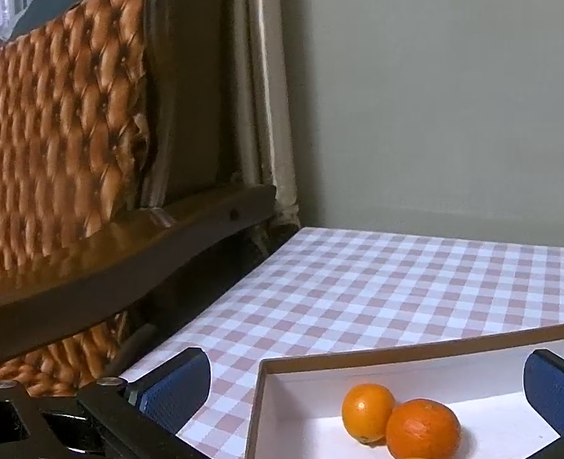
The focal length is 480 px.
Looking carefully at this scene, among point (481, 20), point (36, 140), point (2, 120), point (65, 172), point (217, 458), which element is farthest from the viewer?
point (2, 120)

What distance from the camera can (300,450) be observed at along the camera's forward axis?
247 mm

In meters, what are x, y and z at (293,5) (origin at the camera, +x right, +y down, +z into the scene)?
(0.006, -0.297, 0.589)

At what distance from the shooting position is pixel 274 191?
1.978 feet

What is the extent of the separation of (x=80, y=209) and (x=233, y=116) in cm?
22.5

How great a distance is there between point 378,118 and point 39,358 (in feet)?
1.983

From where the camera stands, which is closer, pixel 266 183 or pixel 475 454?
pixel 475 454

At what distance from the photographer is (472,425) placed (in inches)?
9.54

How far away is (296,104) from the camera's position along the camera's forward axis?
0.634 metres

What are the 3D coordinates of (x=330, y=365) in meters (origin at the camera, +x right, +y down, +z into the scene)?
(0.026, 0.076, 0.261)

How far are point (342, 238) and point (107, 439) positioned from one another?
496 mm

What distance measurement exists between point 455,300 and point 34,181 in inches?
22.38

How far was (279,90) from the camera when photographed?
0.592 meters

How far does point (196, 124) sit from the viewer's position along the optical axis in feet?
1.801

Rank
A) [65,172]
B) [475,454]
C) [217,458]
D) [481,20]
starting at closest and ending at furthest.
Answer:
1. [475,454]
2. [217,458]
3. [481,20]
4. [65,172]

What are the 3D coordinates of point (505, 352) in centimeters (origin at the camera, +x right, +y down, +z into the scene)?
(12.9, 7.3, 25.2)

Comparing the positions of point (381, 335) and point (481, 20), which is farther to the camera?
point (481, 20)

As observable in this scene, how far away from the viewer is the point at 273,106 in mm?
593

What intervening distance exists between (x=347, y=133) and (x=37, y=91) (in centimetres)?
45.7

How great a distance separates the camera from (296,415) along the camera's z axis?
0.267m

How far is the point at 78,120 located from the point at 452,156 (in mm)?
466

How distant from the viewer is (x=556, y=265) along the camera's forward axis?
0.421 m
